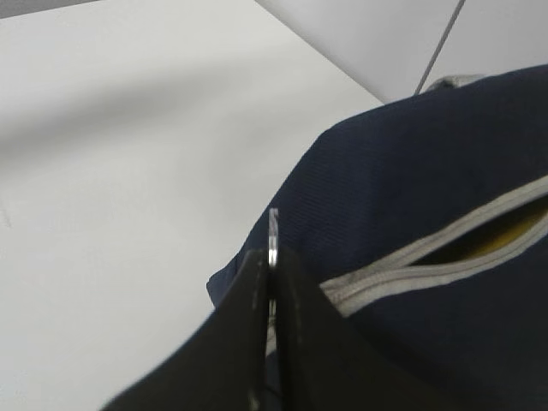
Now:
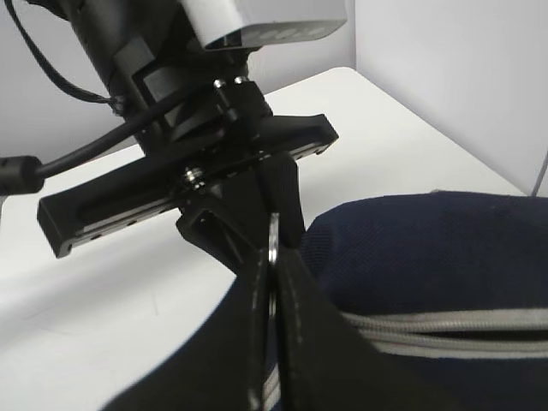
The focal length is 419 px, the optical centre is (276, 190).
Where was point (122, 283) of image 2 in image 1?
out of view
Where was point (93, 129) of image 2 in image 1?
out of view
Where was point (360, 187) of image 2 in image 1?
[257, 103]
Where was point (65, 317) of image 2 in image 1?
out of view
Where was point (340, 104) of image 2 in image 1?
[228, 19]
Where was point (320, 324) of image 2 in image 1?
on the gripper
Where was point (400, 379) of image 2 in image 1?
on the gripper
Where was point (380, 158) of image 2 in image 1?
[275, 77]
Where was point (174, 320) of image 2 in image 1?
[47, 235]
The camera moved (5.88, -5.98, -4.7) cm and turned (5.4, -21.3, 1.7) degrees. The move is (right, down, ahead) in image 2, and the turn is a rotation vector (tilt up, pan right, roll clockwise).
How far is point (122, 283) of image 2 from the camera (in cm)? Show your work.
Match in image 1: out of view, so can't triangulate
Depth by eye ≈ 49.9 cm
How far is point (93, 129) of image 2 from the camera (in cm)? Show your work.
Match in image 1: out of view, so can't triangulate
Depth by eye ≈ 73.3 cm
